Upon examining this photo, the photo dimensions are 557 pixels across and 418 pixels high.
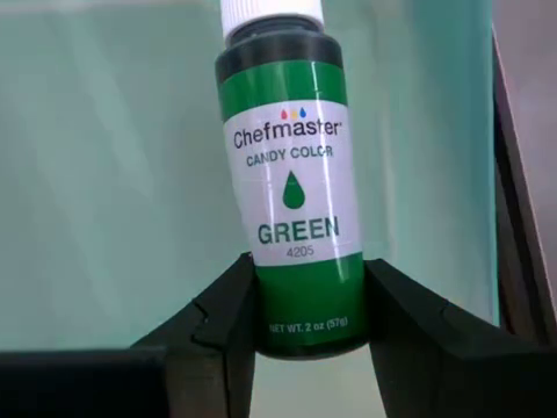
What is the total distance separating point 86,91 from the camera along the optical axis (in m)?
0.166

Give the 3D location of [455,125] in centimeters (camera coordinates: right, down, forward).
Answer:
(8.9, -4.2, 18.9)

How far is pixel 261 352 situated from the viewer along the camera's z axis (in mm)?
91

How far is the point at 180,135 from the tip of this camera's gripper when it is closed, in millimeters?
101

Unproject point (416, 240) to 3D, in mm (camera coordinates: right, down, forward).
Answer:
(71, 16, 194)

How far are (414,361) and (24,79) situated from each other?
18.4 cm

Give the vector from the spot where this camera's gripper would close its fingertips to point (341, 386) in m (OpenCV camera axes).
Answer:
(0.023, 0.075, 0.089)

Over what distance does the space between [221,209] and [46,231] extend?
80 millimetres

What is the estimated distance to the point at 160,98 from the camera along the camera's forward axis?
17.1cm

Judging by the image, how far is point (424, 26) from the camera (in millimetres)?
181

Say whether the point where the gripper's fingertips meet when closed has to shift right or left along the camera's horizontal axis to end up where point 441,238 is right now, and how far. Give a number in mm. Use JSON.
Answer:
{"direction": "right", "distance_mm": 75}

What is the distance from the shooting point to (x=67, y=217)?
0.172 metres

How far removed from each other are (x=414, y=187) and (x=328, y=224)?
11.7 cm

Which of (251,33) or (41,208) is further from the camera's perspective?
(41,208)

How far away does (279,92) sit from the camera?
0.283 ft

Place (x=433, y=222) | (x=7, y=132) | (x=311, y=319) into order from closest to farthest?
(x=311, y=319) < (x=7, y=132) < (x=433, y=222)

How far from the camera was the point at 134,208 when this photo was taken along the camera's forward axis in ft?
0.578

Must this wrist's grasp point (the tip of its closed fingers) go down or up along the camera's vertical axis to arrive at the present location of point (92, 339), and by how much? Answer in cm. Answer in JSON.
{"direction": "down", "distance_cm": 4.5}

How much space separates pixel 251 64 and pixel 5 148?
13.8 cm

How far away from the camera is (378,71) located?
0.588ft

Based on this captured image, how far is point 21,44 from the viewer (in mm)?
159

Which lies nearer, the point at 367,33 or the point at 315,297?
the point at 315,297

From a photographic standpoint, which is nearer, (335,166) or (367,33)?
(335,166)

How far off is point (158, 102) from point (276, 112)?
0.104m

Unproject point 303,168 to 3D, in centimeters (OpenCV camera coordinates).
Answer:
(0.6, -0.9, 8.6)

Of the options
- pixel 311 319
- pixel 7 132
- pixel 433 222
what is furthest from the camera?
pixel 433 222

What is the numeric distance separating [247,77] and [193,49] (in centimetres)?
9.8
